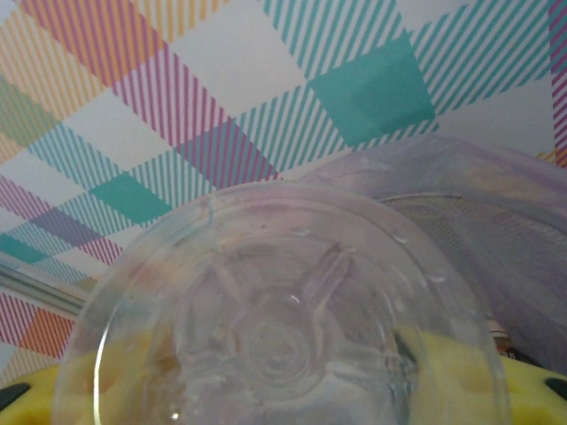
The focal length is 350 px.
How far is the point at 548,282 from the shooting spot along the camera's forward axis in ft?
0.723

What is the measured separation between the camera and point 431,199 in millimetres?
241

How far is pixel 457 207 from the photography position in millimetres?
235

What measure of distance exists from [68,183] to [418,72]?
448 millimetres

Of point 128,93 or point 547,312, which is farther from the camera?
point 128,93

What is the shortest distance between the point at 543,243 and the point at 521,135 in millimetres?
166

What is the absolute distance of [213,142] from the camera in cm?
37.9

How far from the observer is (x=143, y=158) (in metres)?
0.412

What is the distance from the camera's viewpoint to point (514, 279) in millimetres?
244

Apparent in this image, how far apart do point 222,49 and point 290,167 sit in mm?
147

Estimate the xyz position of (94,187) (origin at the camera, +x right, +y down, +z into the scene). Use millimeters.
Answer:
(-251, -36, 470)

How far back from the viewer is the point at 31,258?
26.93 inches

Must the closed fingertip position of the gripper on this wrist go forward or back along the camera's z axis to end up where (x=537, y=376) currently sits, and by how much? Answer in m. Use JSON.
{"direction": "back", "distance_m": 0.029}

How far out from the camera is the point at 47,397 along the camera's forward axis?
6.2 cm

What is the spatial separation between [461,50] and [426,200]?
127mm

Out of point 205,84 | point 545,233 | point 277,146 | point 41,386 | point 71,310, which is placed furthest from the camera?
point 71,310

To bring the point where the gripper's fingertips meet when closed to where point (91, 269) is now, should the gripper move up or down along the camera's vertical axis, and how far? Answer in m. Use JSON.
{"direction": "down", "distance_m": 0.076}

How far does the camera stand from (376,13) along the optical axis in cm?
25.6

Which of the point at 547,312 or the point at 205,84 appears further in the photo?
the point at 205,84

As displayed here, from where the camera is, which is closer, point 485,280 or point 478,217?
point 478,217

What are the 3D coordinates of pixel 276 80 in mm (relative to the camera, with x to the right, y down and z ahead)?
(-2, -119, 309)

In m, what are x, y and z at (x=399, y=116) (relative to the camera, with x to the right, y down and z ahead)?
(0.112, -0.091, 0.323)

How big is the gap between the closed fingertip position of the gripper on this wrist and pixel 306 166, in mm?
310

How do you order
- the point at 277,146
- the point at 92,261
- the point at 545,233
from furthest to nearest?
the point at 92,261, the point at 277,146, the point at 545,233

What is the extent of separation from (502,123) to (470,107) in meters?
0.037

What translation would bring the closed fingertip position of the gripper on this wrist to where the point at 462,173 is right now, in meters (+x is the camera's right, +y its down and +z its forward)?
(0.110, -0.060, 0.117)

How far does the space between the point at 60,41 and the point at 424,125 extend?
33.8 cm
